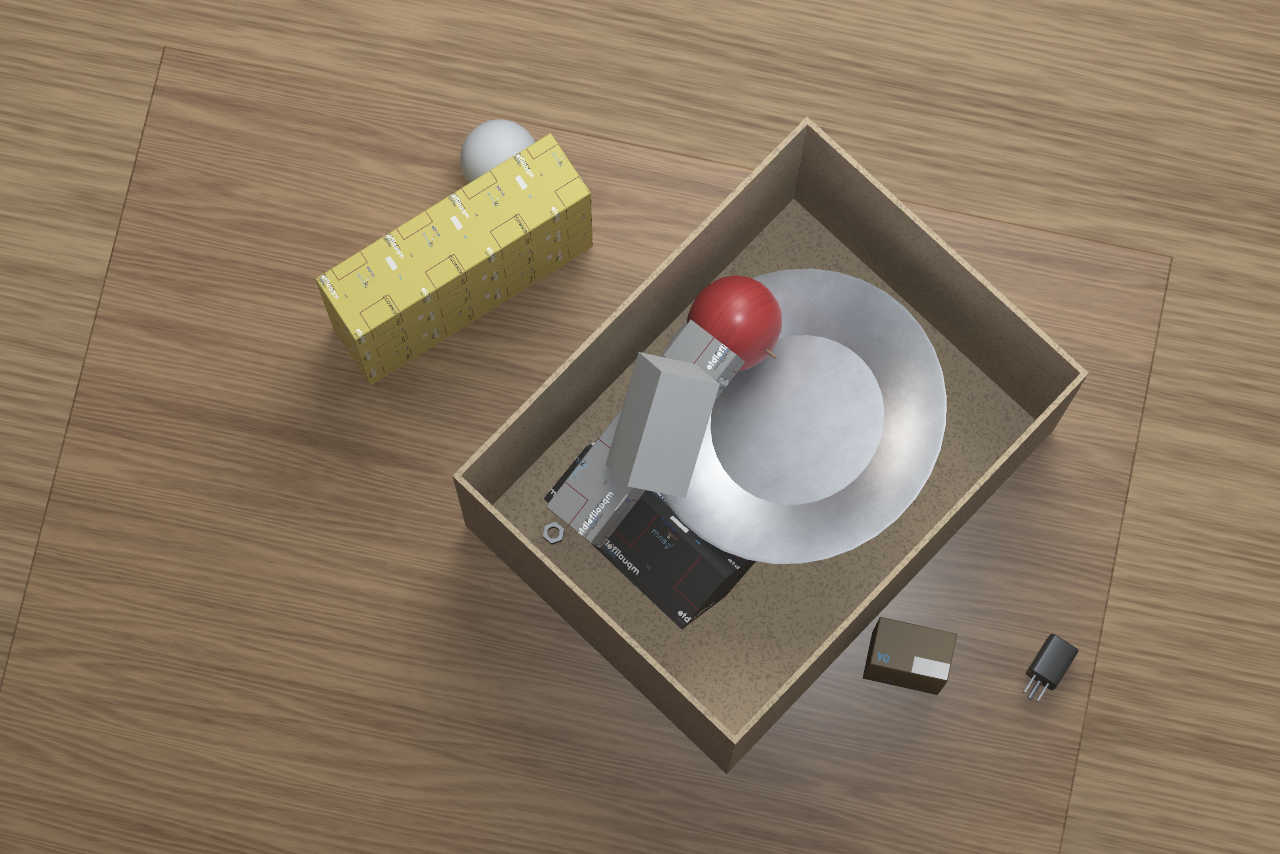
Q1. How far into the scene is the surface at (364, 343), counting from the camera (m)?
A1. 2.69

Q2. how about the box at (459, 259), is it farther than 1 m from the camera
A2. yes

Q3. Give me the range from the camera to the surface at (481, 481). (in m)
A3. 2.68

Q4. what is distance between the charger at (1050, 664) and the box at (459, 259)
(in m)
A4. 0.59

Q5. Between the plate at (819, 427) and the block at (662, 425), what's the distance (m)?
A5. 0.18

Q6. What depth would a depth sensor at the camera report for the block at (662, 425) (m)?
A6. 2.58

